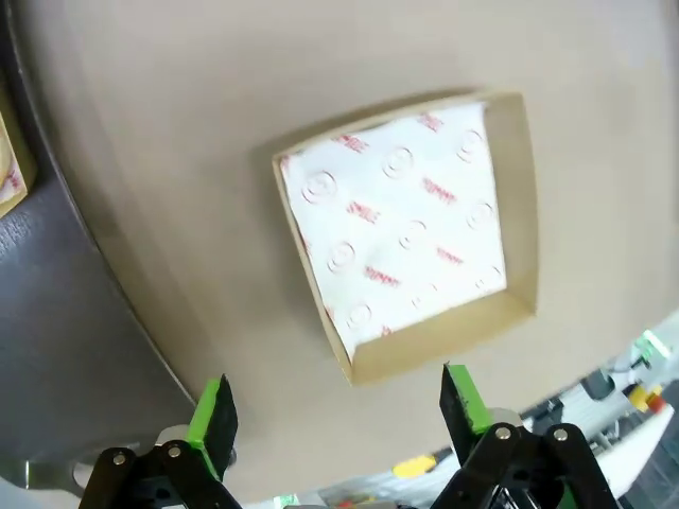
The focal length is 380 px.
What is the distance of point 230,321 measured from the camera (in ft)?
0.730

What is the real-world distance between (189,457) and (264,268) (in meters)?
0.135

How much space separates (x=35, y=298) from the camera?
7.38 inches

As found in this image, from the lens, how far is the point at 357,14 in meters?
0.164

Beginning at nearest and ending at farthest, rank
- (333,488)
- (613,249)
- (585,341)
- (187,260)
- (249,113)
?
(249,113) → (187,260) → (613,249) → (585,341) → (333,488)

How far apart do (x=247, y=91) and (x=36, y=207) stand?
13.6cm

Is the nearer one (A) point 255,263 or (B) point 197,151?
(B) point 197,151

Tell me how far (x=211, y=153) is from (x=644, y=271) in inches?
14.68

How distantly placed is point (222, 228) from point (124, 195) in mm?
57

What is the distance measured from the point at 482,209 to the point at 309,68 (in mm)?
130

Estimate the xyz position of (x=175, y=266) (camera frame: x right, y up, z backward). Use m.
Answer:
(-0.091, -0.004, -0.202)

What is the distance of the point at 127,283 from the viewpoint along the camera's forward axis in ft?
0.657

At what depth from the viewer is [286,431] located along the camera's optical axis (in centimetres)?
27.0

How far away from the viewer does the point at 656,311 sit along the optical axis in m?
0.315

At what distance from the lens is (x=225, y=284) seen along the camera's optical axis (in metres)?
0.212

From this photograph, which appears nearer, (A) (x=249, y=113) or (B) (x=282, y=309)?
(A) (x=249, y=113)

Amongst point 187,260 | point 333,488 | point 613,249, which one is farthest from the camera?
point 333,488

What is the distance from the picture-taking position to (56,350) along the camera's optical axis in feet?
0.672

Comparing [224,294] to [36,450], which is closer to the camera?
[224,294]

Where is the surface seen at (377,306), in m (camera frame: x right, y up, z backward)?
(0.024, -0.029, -0.237)

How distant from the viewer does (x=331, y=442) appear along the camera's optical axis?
284 millimetres

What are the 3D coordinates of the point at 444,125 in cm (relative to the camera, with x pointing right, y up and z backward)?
(5.7, 7.3, -19.6)

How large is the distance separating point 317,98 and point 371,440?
25.8 centimetres
